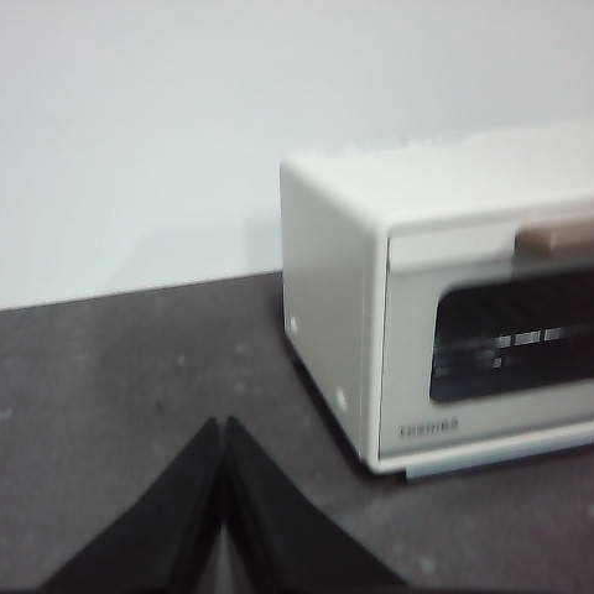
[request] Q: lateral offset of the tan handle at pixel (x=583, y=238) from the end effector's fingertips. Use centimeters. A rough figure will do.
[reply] 19 centimeters to the right
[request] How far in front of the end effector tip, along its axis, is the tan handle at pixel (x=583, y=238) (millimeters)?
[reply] Around 183 millimeters
